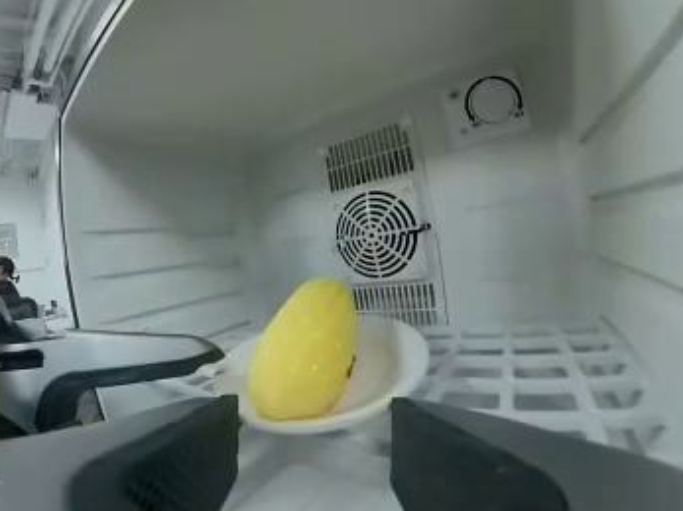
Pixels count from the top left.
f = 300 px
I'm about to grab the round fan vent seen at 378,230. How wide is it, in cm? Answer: 7.8 cm.
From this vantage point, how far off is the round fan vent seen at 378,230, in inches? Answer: 10.5 in.
